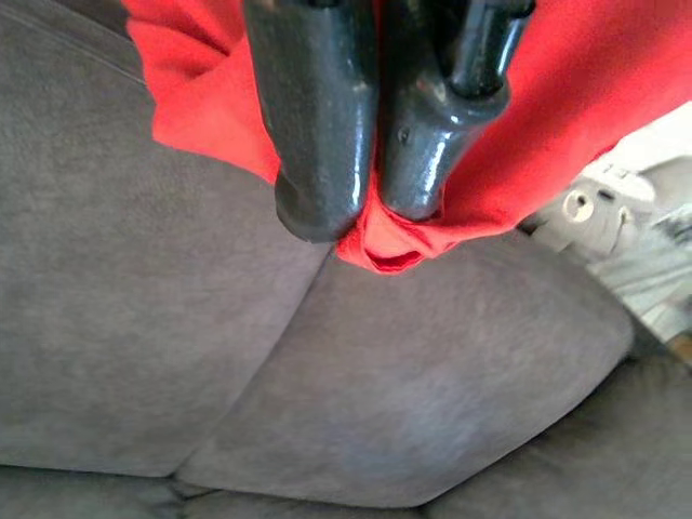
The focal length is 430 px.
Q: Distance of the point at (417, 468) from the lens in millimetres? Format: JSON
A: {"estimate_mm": 663}
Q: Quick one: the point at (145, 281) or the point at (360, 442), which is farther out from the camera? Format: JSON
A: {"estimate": "point at (360, 442)"}
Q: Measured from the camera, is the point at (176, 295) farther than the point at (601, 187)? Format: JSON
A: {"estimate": false}
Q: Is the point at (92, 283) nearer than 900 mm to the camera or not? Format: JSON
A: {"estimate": true}
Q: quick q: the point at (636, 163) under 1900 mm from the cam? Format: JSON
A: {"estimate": true}
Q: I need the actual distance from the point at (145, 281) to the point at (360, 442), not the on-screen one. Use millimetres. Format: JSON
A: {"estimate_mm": 368}
